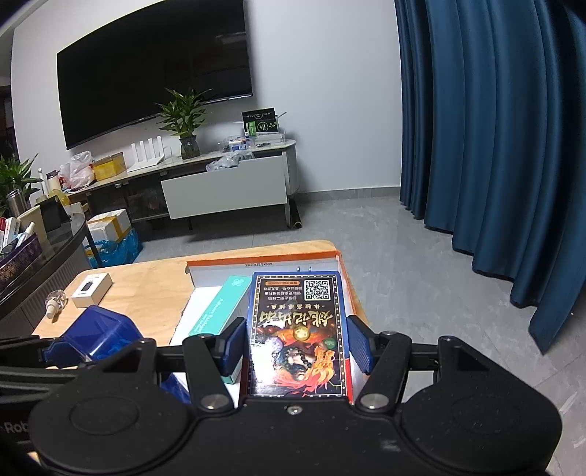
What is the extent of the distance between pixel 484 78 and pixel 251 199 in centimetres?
115.8

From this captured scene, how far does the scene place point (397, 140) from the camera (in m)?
1.517

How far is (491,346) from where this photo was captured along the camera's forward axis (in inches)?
25.16

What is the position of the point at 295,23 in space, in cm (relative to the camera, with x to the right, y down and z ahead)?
(0.3, -134.9, 113.3)

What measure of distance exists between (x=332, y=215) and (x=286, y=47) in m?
1.050

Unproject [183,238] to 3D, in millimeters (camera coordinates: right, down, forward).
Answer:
(-630, -117, 1462)

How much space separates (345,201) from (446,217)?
0.682 meters

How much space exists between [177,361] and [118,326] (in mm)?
52

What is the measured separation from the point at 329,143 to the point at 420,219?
70.1 centimetres

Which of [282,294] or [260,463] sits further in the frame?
[282,294]

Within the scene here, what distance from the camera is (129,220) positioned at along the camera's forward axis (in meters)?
1.302

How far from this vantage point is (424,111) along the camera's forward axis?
1.113 meters

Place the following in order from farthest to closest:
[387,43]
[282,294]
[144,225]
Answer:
[144,225]
[387,43]
[282,294]

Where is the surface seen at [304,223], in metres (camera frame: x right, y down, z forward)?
(0.053, -0.194, 1.481)

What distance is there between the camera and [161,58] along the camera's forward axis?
113.5 cm

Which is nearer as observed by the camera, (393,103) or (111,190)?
(111,190)

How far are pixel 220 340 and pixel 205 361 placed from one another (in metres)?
0.032

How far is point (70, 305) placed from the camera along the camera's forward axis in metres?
0.384

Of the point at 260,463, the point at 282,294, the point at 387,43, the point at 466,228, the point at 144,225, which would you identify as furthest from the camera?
the point at 144,225

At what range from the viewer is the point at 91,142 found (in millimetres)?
1370

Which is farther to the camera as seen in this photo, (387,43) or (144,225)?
(144,225)

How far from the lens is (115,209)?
129.6 cm

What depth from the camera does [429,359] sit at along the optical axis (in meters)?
0.081
